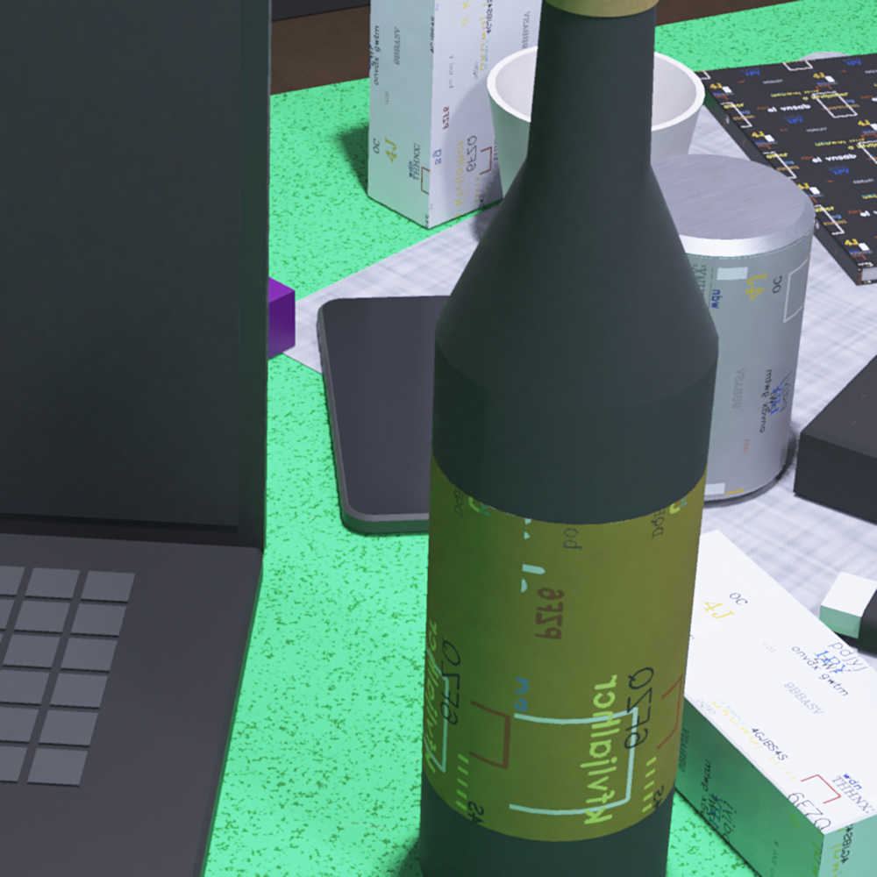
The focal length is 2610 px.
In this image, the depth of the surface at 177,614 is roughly 34.6 in.
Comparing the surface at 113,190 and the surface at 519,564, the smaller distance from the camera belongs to the surface at 519,564.
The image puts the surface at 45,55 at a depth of 33.1 in.
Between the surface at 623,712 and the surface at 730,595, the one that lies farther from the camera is the surface at 730,595.
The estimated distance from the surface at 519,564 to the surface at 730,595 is 6.8 in.
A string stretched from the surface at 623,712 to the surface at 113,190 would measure 10.2 in.
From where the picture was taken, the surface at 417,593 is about 35.9 in away.
